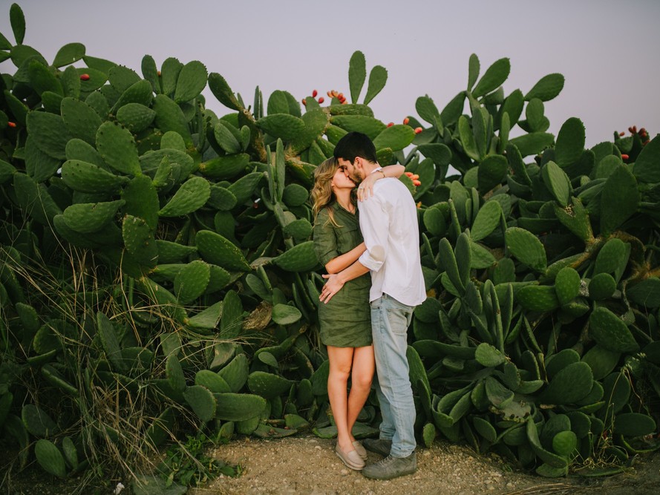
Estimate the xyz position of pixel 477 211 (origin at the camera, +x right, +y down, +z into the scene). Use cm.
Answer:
(74, -18, 317)

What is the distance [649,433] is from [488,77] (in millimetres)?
2152

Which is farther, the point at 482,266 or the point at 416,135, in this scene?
the point at 416,135

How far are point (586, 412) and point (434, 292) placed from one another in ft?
2.89

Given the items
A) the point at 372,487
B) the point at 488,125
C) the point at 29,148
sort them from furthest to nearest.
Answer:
1. the point at 488,125
2. the point at 29,148
3. the point at 372,487

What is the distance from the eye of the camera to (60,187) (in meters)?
3.02

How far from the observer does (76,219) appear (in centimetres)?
265

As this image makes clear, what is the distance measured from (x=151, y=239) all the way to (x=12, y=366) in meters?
0.81

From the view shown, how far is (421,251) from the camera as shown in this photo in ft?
10.7

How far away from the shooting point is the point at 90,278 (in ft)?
9.85

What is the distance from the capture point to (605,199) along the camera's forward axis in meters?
2.93

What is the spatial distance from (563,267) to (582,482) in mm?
937

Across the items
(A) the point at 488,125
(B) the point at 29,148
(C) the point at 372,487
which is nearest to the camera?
(C) the point at 372,487

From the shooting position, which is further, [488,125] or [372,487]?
[488,125]

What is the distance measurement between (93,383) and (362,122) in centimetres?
188

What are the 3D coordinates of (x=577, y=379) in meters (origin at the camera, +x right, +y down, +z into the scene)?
(1.05, 0.56, 2.70)

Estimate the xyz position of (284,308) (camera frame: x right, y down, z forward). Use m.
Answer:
(-0.20, 0.28, 2.90)

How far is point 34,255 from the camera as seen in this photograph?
303 centimetres

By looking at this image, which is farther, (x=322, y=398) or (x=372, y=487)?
(x=322, y=398)

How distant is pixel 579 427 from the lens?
8.90ft

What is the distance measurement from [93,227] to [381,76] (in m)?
1.88

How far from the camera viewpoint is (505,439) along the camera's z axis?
109 inches

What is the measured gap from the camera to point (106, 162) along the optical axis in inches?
109
